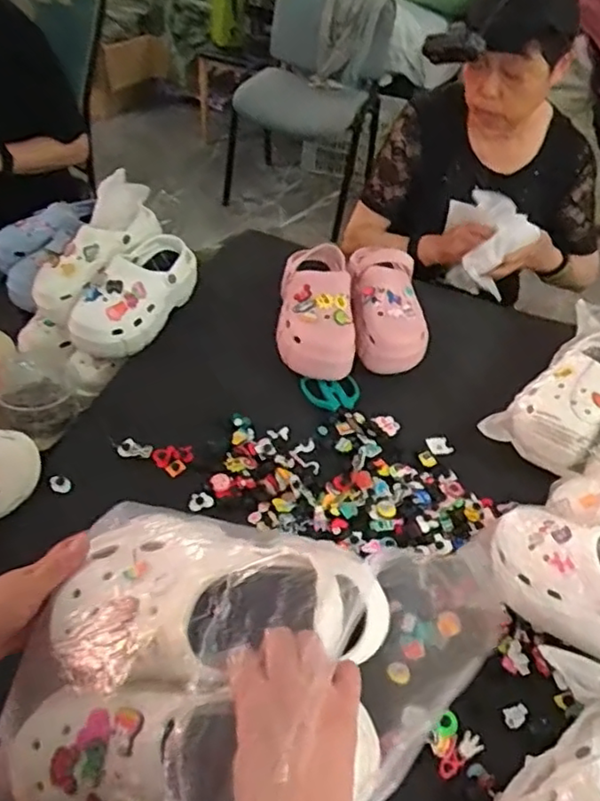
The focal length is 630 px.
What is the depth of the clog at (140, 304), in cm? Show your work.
Edge pixels: (181, 239), (82, 351)
Real span: about 23.6 cm
Span in the image = sqrt((181 - 82)^2 + (351 - 239)^2) = 149 px
Distance = focal length * real span / span in the image = 630 * 23.6 / 149 = 99.8 cm
